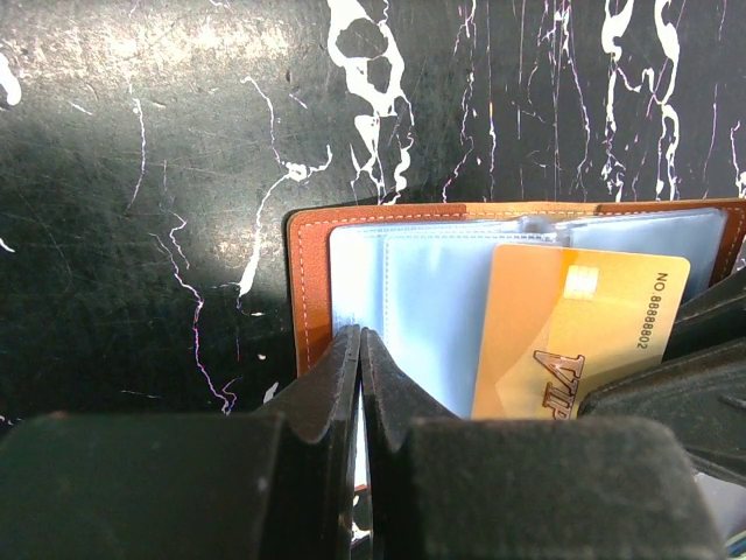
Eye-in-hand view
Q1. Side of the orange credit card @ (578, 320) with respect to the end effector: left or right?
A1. right

